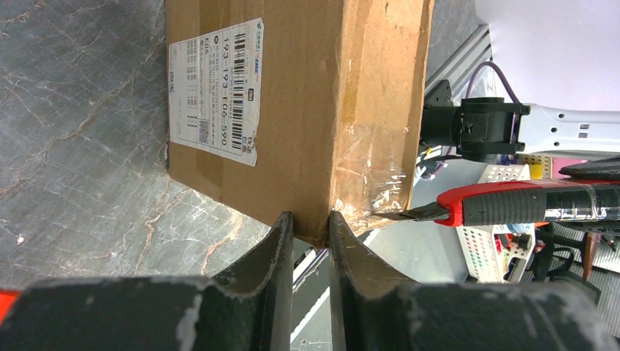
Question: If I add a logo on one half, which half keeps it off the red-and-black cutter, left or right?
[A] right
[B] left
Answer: B

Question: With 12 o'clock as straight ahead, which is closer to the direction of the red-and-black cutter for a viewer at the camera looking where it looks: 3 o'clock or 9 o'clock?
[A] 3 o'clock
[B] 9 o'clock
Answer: A

